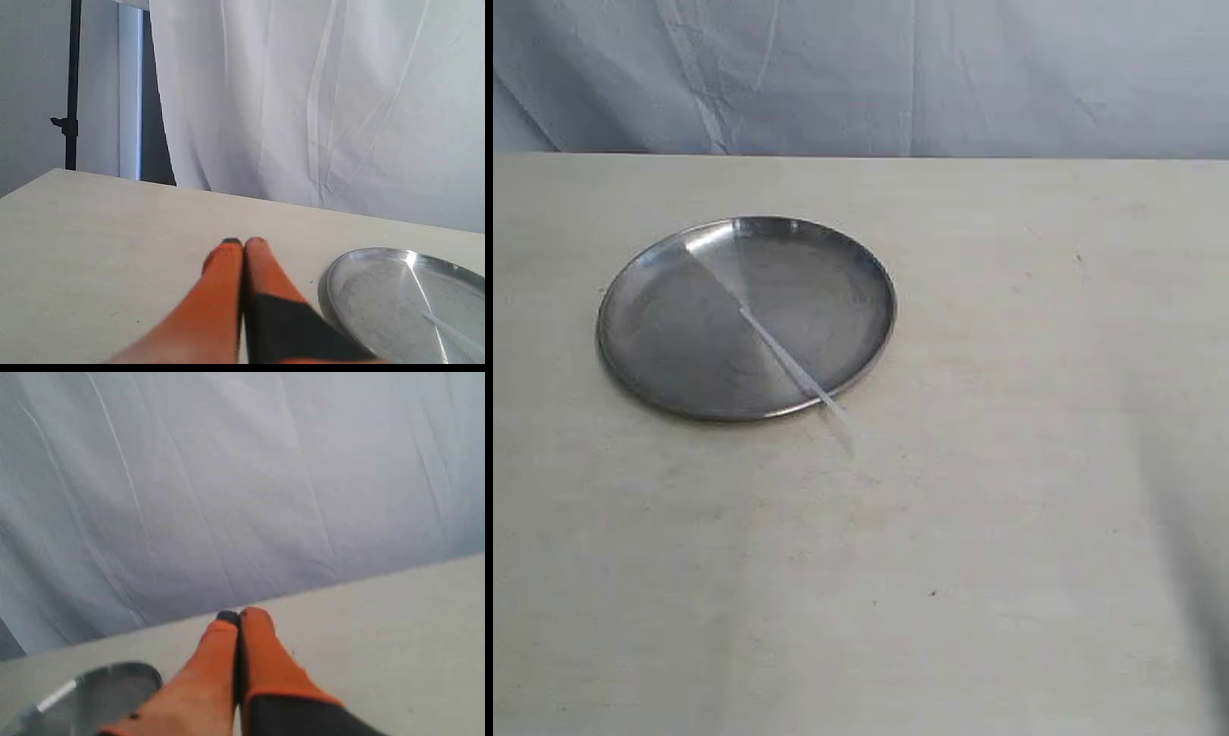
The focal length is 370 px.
Input: Quick one: depth of pixel (364,213)?
[A] 1.228 m [B] 0.780 m
Output: [B] 0.780 m
Input: What's farther from the viewpoint: the dark stand at pixel (74,84) or the plate at pixel (378,292)?
[A] the dark stand [B] the plate
Output: [A] the dark stand
Input: Estimate how far from the lens pixel (471,110) is.
[A] 0.319 m [B] 0.686 m [C] 0.149 m
Output: [B] 0.686 m
Input: Quick one: the stick at pixel (464,338) nearer the lens than pixel (305,109)?
[A] No [B] Yes
Output: [B] Yes
